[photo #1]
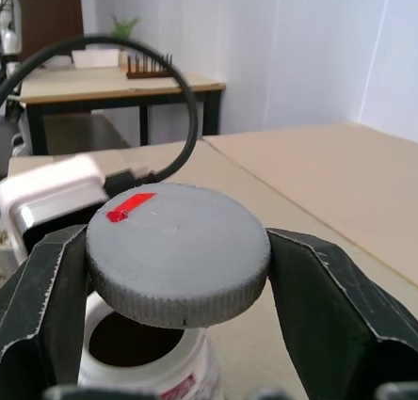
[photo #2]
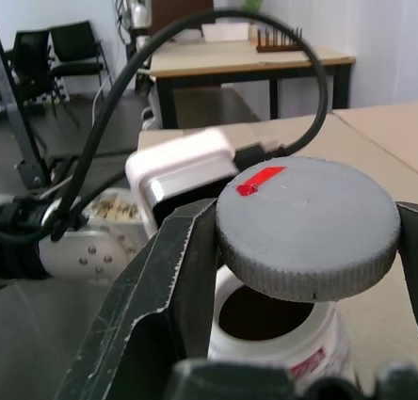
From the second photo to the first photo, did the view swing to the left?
No
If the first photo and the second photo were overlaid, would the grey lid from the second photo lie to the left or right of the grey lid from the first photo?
Right
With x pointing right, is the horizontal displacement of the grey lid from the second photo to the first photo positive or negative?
Negative
